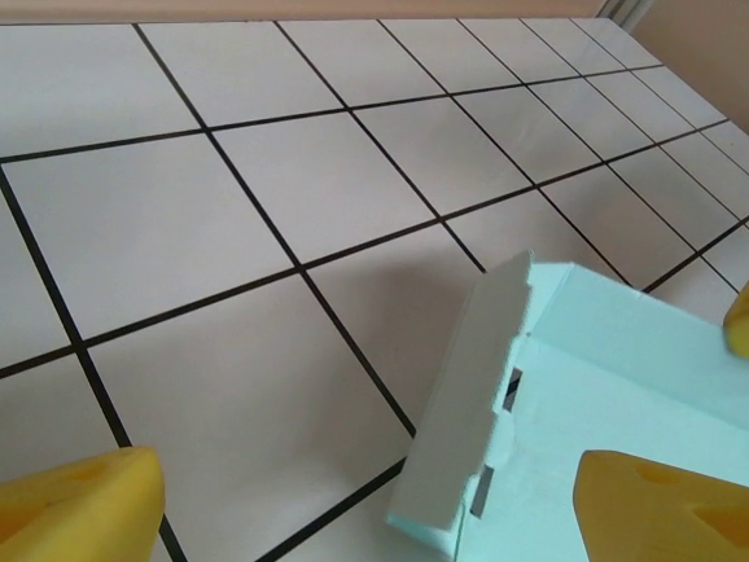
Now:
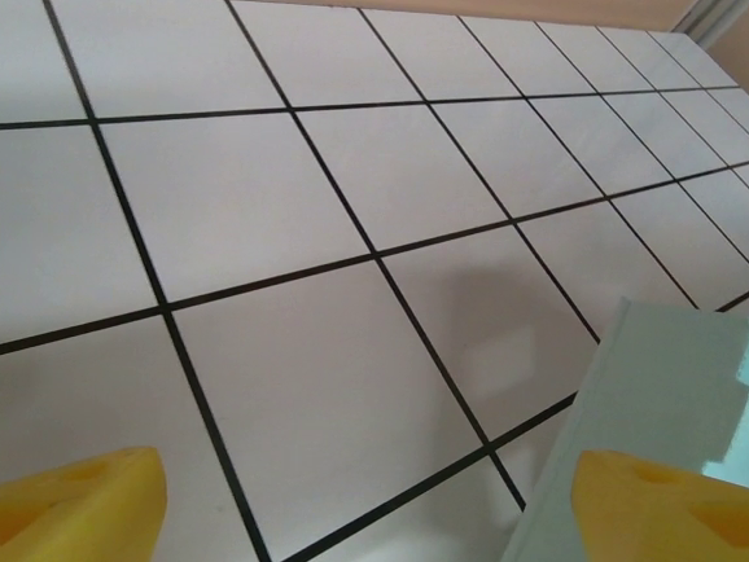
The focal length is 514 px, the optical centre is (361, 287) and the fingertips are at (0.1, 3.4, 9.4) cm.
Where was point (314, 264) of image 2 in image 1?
[236, 285]
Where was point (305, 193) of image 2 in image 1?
[224, 213]
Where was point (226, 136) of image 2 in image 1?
[138, 164]
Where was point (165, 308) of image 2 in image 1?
[79, 346]
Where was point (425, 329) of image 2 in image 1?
[353, 335]
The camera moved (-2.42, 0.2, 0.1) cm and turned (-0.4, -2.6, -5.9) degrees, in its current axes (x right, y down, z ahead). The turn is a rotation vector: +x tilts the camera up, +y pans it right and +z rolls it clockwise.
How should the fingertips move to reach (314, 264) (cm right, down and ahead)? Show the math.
In image 1: (236, 285)
Lens distortion: small
With the camera's turn undone = (236, 285) rotated by (0.4, 2.6, 5.9) degrees = (261, 270)
Disparity in x = 261 − 314 = -53 px
Pixels from centre = 261 − 361 = -100 px
Depth = (focal length × move right − pixels from centre × move ahead) ÷ disparity = (514 × (-2.42) − (-100) × 0.1) ÷ (-53) = (-1243.88 − (-10)) ÷ (-53) = -1233.88 ÷ (-53) = 23.3 cm
Right of the camera = (x − centre x) × depth ÷ focal length = (314 − 361) × 23.3 ÷ 514 = -2.1 cm
Down from the camera = (y − centre y) × depth ÷ focal length = (264 − 287) × 23.3 ÷ 514 = -1.0 cm
Offset = (right, down, depth) − fingertips = (-2.1, -1.0, 23.3) − (0.1, 3.4, 9.4) = (-2.2, -4.4, 13.9) cm
Would the fingertips close on that exact spot? no
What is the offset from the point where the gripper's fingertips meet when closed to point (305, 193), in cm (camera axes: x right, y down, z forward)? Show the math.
In image 1: (224, 213)
Lens distortion: small
With the camera's turn undone = (224, 213) rotated by (0.4, 2.6, 5.9) degrees = (257, 198)
Disparity in x = 257 − 305 = -48 px
Pixels from centre = 257 − 361 = -104 px
Depth = (focal length × move right − pixels from centre × move ahead) ÷ disparity = (514 × (-2.42) − (-104) × 0.1) ÷ (-48) = (-1243.88 − (-10.4)) ÷ (-48) = -1233.48 ÷ (-48) = 25.7 cm
Right of the camera = (x − centre x) × depth ÷ focal length = (305 − 361) × 25.7 ÷ 514 = -2.8 cm
Down from the camera = (y − centre y) × depth ÷ focal length = (193 − 287) × 25.7 ÷ 514 = -4.7 cm
Offset = (right, down, depth) − fingertips = (-2.8, -4.7, 25.7) − (0.1, 3.4, 9.4) = (-2.9, -8.1, 16.3) cm
Would the fingertips close on that exact spot? no
